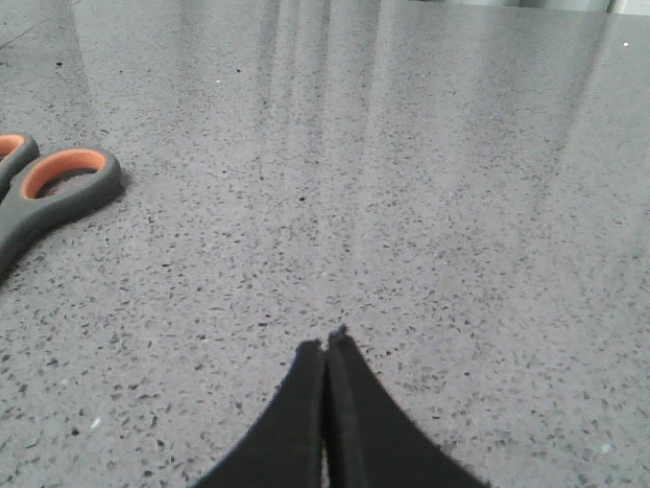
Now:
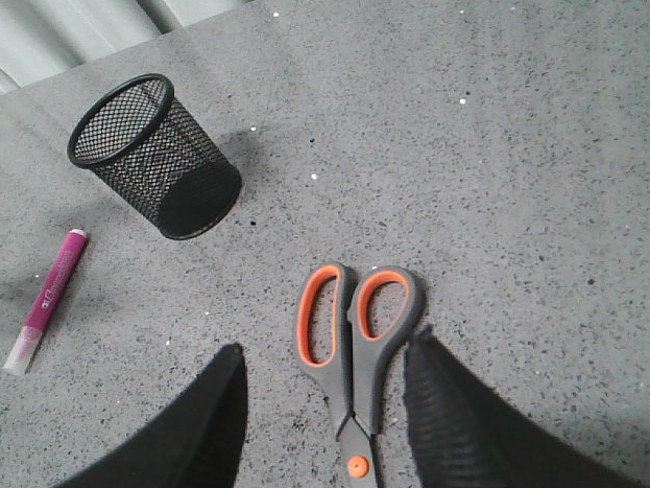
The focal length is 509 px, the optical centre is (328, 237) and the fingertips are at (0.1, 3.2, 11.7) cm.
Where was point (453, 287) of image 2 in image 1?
[160, 186]
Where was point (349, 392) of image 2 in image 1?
out of view
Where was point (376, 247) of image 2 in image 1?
[86, 145]
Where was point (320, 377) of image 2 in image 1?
out of view
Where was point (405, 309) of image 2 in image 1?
[86, 182]
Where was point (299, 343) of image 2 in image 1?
out of view
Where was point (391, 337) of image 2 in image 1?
[56, 201]
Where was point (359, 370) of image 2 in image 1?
out of view
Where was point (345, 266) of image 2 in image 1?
[35, 142]
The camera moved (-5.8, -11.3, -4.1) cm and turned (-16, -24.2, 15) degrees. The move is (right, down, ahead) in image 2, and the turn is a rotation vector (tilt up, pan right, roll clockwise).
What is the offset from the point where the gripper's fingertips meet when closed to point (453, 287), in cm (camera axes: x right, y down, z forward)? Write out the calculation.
In image 1: (160, 186)
Lens distortion: small
With the camera's turn undone = (160, 186) rotated by (16, 24.2, -15) degrees = (350, 59)
Disparity in y = 59 - 287 = -228 px
Pixels from centre = 59 - 237 = -178 px
Depth = (focal length · move down - pixels from centre · move ahead) / disparity = (509 · (-11.3) - (-178) · (-4.1)) / (-228) = (-5751.7 - 729.8) / (-228) = -6481.5 / (-228) = 28.4 cm
Right of the camera = (x - centre x) · depth / focal length = (453 - 328) · 28.4 / 509 = 7.0 cm
Down from the camera = (y - centre y) · depth / focal length = (287 - 237) · 28.4 / 509 = 2.8 cm
Offset = (right, down, depth) - fingertips = (7.0, 2.8, 28.4) - (0.1, 3.2, 11.7) = (6.9, -0.4, 16.7) cm
Between the fingers? no
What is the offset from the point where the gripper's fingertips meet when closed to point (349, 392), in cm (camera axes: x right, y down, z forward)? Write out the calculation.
In image 1: out of view, so can't triangulate
Estimated depth ≈ 26.7 cm
Right of the camera = (x - centre x) · depth / focal length = (349 - 328) · 26.7 / 509 = 1.1 cm
Down from the camera = (y - centre y) · depth / focal length = (392 - 237) · 26.7 / 509 = 8.1 cm
Offset = (right, down, depth) - fingertips = (1.1, 8.1, 26.7) - (0.1, 3.2, 11.7) = (1.0, 4.9, 15.0) cm
Between the fingers? no
